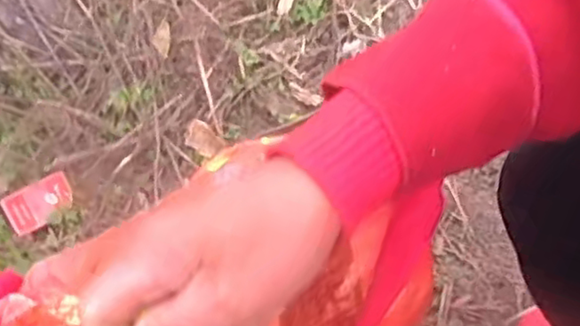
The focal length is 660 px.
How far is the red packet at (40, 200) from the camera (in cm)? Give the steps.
Edge pixels: (6, 220), (71, 188)
Physical size ≈ 9.1 cm
Apparent size = √((71 - 6)² + (220 - 188)²) = 72 px
Distance from the camera = focal length × physical size / apparent size = 660 × 9.1 / 72 = 83.4 cm
